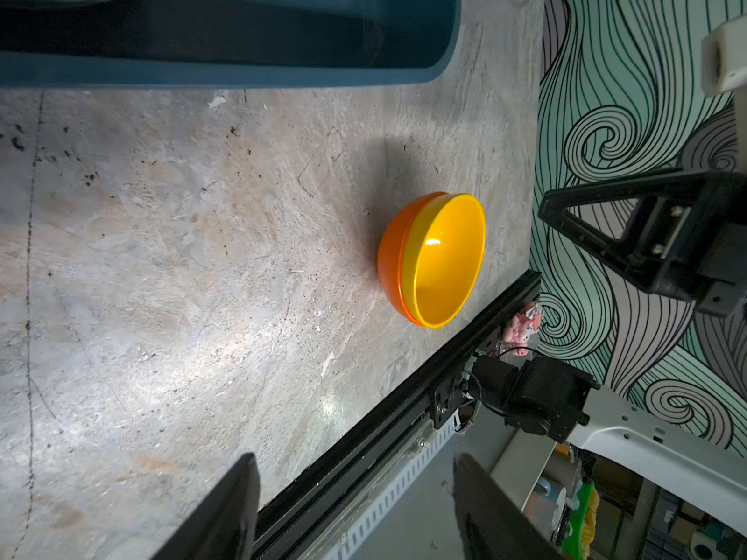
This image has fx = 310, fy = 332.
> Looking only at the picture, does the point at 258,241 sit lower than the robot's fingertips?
nope
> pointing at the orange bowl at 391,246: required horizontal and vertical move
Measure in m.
0.033 right; 0.001 up
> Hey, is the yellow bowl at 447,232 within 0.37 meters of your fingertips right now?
yep
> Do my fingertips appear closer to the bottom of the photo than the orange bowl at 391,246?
yep
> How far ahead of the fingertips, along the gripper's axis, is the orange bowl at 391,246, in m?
0.182
